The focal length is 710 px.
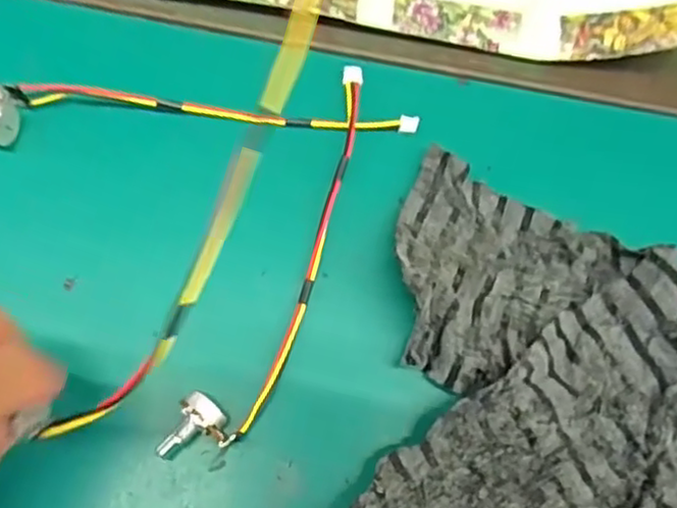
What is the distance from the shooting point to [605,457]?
24.4 centimetres

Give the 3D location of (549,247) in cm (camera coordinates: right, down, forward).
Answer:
(7.7, -0.2, 27.1)

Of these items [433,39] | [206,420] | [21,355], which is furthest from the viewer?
[433,39]

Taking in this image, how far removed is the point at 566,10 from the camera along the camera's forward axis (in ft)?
1.001

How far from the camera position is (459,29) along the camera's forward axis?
0.297 meters

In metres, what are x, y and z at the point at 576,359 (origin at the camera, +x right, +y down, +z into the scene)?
(0.083, 0.037, 0.254)

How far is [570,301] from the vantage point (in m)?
0.265

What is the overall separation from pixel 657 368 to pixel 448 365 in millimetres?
74

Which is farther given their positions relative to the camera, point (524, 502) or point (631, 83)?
point (631, 83)

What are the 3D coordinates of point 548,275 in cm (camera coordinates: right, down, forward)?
(7.7, 0.9, 27.0)

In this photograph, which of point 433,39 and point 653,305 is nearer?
point 653,305

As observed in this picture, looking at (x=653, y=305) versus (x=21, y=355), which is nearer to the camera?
(x=21, y=355)

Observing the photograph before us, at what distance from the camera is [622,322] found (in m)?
0.257

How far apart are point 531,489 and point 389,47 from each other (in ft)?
0.586

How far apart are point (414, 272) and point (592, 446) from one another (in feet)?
0.276

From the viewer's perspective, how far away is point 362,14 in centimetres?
29.3

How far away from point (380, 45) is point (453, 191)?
7.1cm

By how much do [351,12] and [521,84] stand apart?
0.075 metres

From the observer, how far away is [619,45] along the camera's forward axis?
293 mm

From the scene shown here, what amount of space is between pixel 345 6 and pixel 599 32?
0.333 feet

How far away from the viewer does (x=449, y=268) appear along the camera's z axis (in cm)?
26.6

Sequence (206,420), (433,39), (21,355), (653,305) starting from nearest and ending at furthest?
1. (21,355)
2. (206,420)
3. (653,305)
4. (433,39)

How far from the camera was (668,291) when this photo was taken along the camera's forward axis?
252 mm
